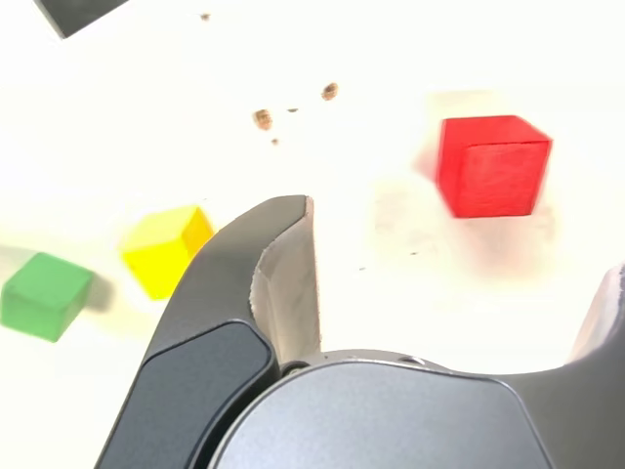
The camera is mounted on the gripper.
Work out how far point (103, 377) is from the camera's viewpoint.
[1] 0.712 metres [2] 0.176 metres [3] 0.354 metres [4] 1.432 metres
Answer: [3]
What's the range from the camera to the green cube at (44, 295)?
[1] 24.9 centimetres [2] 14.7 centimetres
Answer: [1]
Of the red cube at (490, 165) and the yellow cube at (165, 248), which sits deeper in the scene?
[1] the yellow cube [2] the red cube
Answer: [1]
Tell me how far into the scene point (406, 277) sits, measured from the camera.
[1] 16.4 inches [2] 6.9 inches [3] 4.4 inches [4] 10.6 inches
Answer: [4]
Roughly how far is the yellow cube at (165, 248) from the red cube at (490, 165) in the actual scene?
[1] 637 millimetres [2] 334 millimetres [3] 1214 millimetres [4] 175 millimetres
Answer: [4]
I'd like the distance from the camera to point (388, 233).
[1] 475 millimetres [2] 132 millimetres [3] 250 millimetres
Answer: [3]
